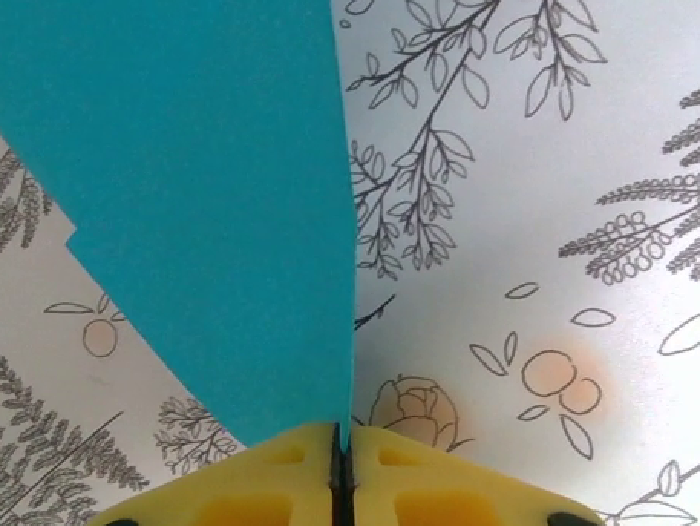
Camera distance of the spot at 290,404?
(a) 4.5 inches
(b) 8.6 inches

(a) 4.5 inches

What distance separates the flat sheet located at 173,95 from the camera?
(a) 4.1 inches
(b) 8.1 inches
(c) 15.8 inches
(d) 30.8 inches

(a) 4.1 inches

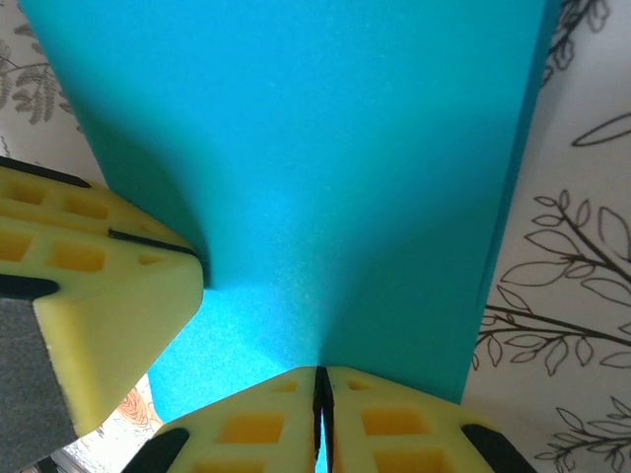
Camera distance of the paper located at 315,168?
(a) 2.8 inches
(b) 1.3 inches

(a) 2.8 inches

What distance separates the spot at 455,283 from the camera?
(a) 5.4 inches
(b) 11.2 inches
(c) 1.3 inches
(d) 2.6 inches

(d) 2.6 inches

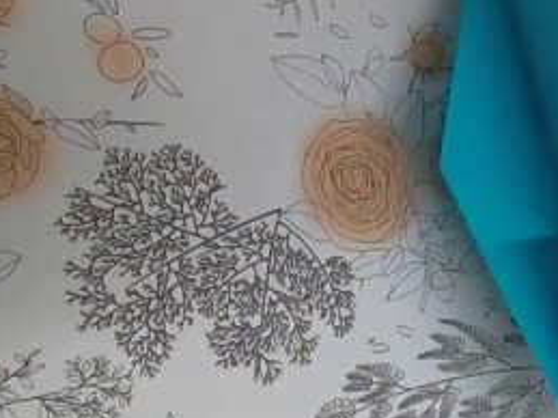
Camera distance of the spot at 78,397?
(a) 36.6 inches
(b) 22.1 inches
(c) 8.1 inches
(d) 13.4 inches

(c) 8.1 inches

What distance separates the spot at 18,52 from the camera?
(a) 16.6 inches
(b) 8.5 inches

(b) 8.5 inches

